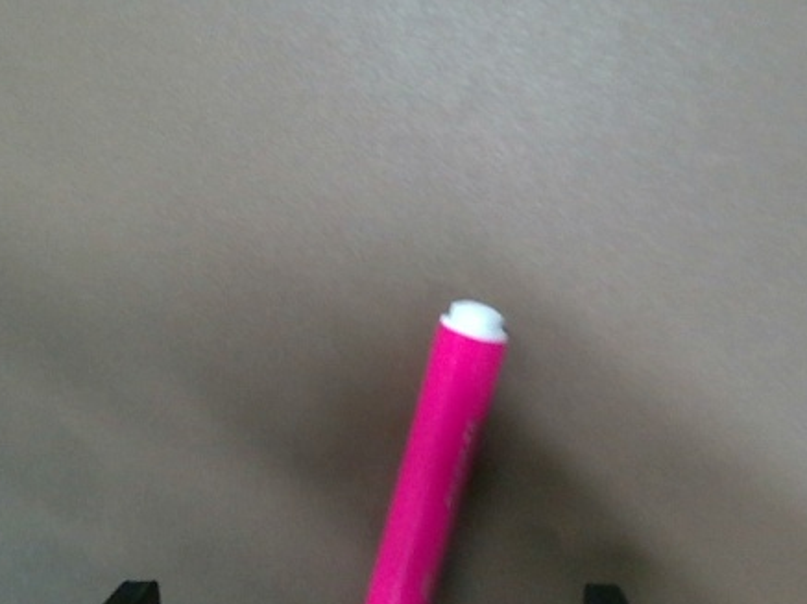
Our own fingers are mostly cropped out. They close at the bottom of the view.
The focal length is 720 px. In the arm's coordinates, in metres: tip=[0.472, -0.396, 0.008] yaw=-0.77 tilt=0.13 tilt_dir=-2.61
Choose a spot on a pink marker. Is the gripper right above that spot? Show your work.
Pink marker: at (433, 527)
Where the gripper would land: (376, 586)
Gap right in the image ~ 0.014 m
Gap up in the image ~ 0.015 m
Image right, in the arm's axes = (cos(yaw), sin(yaw)) = (cos(-0.77), sin(-0.77)) = (0.718, -0.696)
Image up, in the arm's axes = (-sin(yaw), cos(yaw)) = (0.696, 0.718)
Move = gap right * image right + gap up * image up = 0.014 * (0.718, -0.696) + 0.015 * (0.696, 0.718) = (0.020, 0.001) m
New position = tip + move = (0.472, -0.396) + (0.020, 0.001) = (0.492, -0.395) m
Length of the move = sqrt(0.020**2 + 0.001**2) = 0.02002 m
Lined up (within 0.02 m)? 0.02002 >= 0.02, so no
